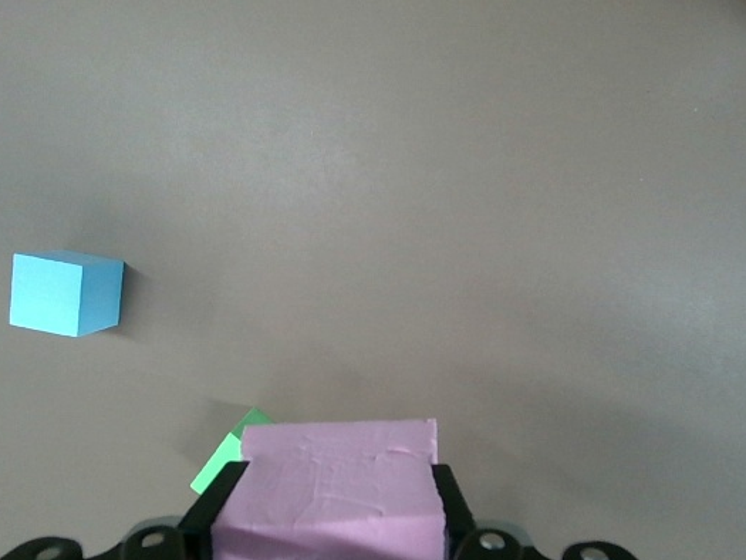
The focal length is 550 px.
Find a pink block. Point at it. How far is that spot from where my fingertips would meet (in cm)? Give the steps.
Where the fingertips would meet: at (336, 510), depth: about 16.4 cm
Pink block: at (327, 525), depth: about 12.7 cm
Ahead = object depth - fingertip depth = 12.7 - 16.4 = -3.7 cm
Right of the fingertips: about 0.0 cm
Down from the fingertips: about -1.1 cm
Total distance = sqrt(ahead^2 + right^2 + down^2) = sqrt((-3.7)^2 + 0.0^2 + (-1.1)^2) = 3.9 cm
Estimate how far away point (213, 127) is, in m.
0.465
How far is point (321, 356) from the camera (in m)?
0.482
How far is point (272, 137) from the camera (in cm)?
46.1
